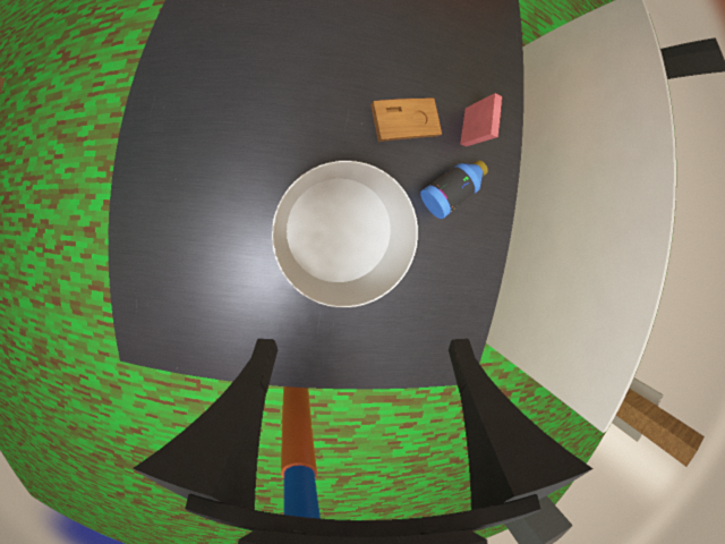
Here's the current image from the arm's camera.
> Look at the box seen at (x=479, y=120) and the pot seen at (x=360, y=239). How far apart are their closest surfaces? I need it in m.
0.182
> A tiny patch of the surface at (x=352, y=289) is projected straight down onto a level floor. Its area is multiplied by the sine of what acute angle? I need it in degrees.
12
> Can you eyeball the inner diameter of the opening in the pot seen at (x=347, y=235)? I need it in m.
0.209
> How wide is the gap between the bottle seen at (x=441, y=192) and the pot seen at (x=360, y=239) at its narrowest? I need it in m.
0.055
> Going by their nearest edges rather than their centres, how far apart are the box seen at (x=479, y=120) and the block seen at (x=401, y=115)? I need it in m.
0.051
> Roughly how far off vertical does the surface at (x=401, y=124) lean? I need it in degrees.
90
